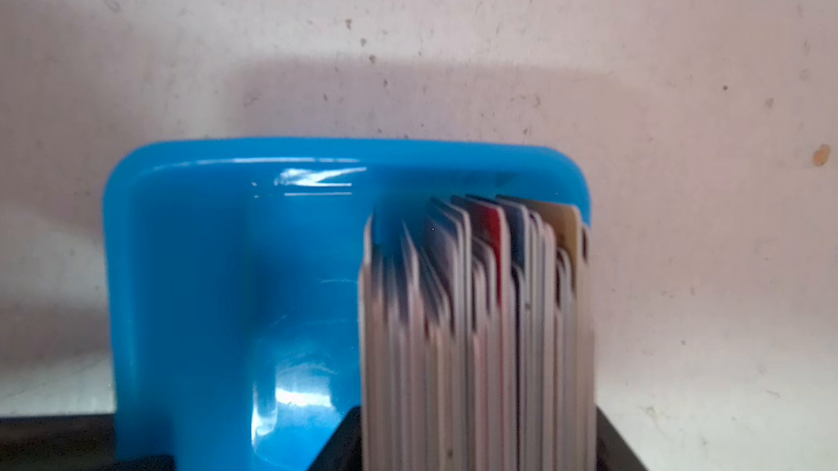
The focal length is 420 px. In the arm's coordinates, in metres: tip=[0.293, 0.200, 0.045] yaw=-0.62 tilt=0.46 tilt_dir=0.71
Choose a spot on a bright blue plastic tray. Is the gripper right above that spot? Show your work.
Bright blue plastic tray: pixel (281, 374)
Spot straight below the gripper: (461, 429)
Gap right in the picture ~ -0.047 m
Gap up in the picture ~ 0.002 m
Picture right, in the arm's axes = (cos(yaw), sin(yaw)) = (cos(-0.62), sin(-0.62)) = (0.814, -0.581)
Picture up, in the arm's axes = (-sin(yaw), cos(yaw)) = (0.581, 0.814)
Move = gap right * picture right + gap up * picture up = -0.047 * (0.814, -0.581) + 0.002 * (0.581, 0.814) = (-0.037, 0.029) m
Target = tip + move = (0.293, 0.200) + (-0.037, 0.029) = (0.256, 0.229) m
Distance to move = sqrt((-0.037)**2 + 0.029**2) = 0.047 m
Lined up (within 0.02 m)? 0.047 >= 0.02, so no
